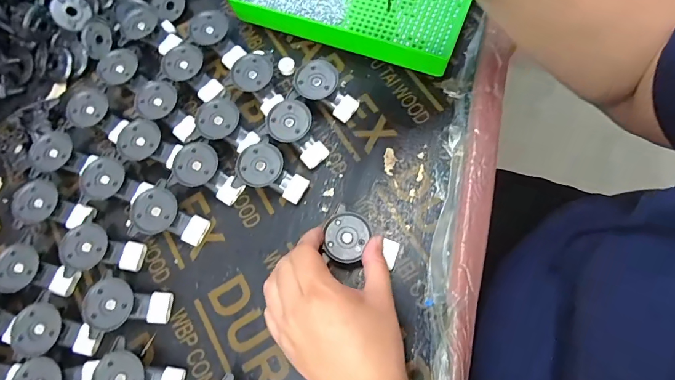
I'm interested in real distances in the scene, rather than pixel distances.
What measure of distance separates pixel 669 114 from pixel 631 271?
5.88 inches

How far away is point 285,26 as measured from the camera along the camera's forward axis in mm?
407

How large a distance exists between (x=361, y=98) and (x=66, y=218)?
0.320 m

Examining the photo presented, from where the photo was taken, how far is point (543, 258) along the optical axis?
0.354m

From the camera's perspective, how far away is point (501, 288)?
1.329 feet

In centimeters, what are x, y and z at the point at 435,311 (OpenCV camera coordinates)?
(8.5, 10.5, 32.4)

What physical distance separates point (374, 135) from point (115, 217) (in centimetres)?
28.3

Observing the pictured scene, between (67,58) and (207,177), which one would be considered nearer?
(207,177)

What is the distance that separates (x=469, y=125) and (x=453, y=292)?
0.521 ft

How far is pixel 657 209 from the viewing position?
0.226m

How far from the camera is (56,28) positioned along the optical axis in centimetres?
44.1

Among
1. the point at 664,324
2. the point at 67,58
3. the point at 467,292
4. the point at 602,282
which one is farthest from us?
the point at 67,58

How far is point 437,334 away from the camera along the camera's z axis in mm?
319

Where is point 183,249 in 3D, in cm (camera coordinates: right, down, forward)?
(-15.0, 5.7, 36.7)

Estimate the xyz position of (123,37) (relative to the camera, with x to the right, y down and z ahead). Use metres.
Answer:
(-0.238, -0.170, 0.422)

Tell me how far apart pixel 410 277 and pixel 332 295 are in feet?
0.337

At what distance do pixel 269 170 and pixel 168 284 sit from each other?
14.2 centimetres

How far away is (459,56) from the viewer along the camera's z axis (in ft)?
1.305

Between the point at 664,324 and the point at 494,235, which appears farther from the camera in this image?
the point at 494,235

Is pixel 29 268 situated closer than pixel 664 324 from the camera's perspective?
No

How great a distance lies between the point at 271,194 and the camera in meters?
0.374

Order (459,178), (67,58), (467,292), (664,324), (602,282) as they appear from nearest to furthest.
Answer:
(664,324), (602,282), (467,292), (459,178), (67,58)

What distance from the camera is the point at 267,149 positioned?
358 millimetres
